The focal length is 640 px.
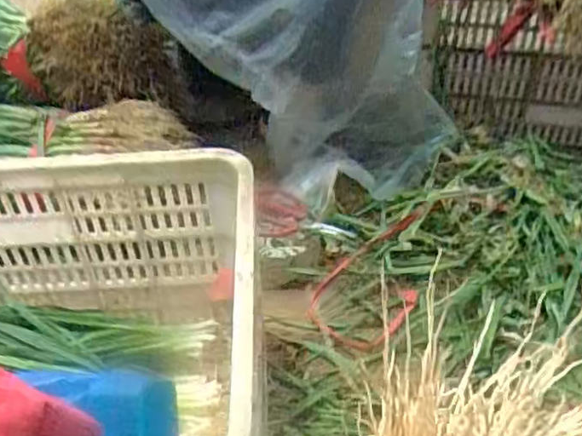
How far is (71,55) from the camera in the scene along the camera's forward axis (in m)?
1.17

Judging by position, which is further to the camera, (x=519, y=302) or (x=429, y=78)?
(x=429, y=78)

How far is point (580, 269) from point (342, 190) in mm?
417

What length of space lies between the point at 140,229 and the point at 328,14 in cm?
45.1

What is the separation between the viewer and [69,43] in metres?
1.15

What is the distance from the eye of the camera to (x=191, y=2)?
3.711 feet

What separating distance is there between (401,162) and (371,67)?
0.678ft

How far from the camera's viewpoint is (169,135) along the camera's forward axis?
3.782 feet

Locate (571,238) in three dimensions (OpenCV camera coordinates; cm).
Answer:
(43.6, 3.3, 99.5)

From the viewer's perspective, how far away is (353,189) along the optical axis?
1.16m

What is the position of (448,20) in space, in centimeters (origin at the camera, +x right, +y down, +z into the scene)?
(28.8, -36.0, 118.4)

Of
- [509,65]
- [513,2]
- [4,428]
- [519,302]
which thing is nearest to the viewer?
[4,428]

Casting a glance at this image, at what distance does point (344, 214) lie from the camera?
3.756ft

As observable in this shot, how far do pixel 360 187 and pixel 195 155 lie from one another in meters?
0.43

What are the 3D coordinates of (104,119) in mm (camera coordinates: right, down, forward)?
(-324, -171, 1131)

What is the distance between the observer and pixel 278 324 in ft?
3.32

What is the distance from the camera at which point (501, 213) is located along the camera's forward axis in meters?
1.02

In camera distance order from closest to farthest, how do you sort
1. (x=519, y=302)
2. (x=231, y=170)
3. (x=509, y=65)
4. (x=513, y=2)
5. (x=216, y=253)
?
(x=231, y=170), (x=216, y=253), (x=519, y=302), (x=513, y=2), (x=509, y=65)

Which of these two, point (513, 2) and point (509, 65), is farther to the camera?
point (509, 65)

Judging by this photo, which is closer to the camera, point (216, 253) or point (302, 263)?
point (216, 253)

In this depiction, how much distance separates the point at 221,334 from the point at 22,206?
0.31 m

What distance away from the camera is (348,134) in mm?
1233

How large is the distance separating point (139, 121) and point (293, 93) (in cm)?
27.9
